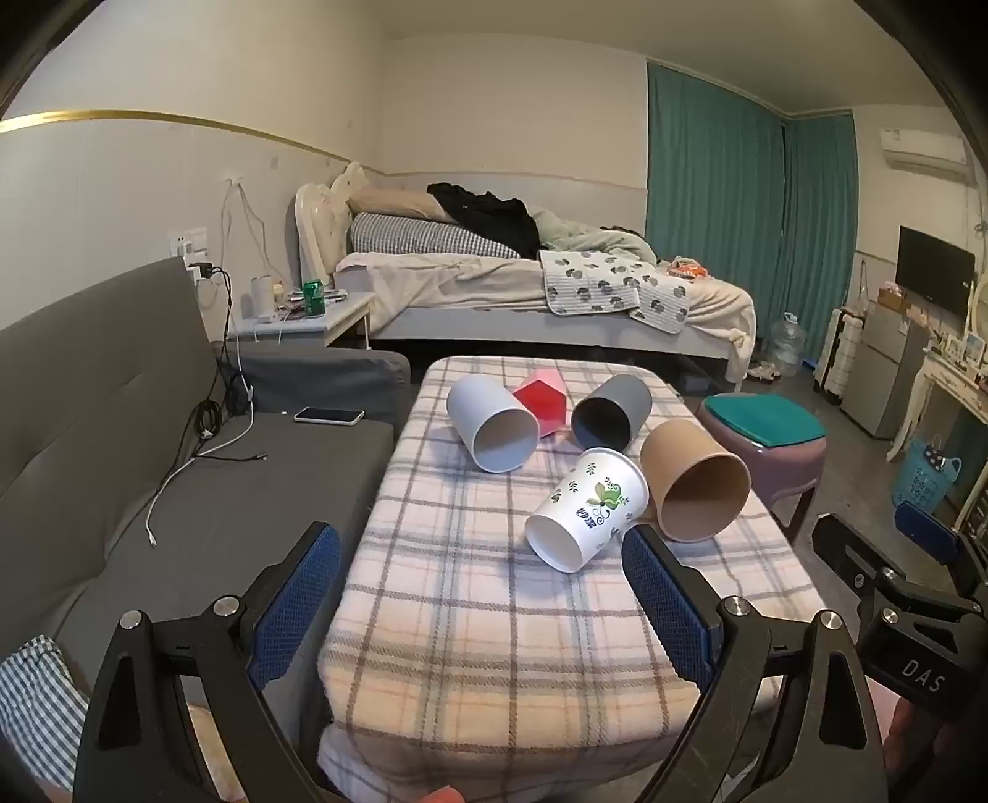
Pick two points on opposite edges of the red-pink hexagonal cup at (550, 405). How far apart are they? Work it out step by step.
Real size: about 6.8 cm
Edge pixels: (531, 376), (564, 426)
Apparent size = sqrt((564 - 531)^2 + (426 - 376)^2) = 60 px
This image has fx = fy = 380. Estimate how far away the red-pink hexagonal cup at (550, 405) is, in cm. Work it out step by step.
Depth = focal length * real size / apparent size = 380 * 6.8 / 60 = 43.1 cm
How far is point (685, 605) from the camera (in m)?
0.07
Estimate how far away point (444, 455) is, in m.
0.40
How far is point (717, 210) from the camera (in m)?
2.47
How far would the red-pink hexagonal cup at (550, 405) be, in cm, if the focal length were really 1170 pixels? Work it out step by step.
Depth = focal length * real size / apparent size = 1170 * 6.8 / 60 = 132.6 cm
